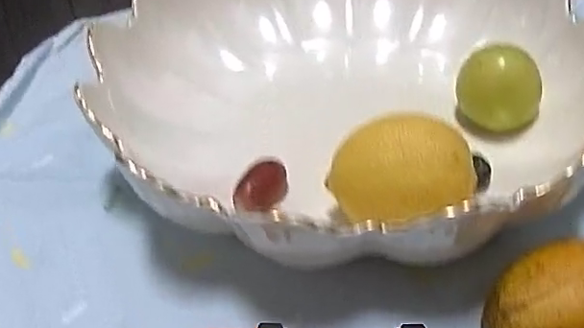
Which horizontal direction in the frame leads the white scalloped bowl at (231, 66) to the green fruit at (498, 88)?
right
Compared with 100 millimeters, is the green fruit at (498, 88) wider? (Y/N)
N
